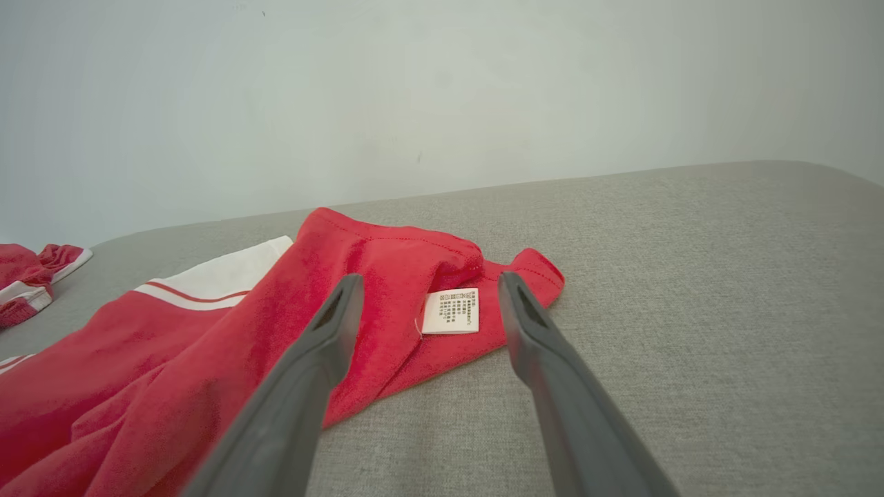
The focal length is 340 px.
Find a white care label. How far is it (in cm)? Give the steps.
Location: (452, 304)
Opposite edges: (424, 310), (478, 310)
Size in the image = 478 - 424 = 54 px
Physical size: about 3.1 cm
Depth = focal length * physical size / size in the image = 340 * 3.1 / 54 = 19.5 cm
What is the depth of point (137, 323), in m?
0.216
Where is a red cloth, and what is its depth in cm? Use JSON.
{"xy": [97, 399], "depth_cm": 17.4}
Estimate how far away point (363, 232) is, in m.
0.253
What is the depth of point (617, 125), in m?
0.518
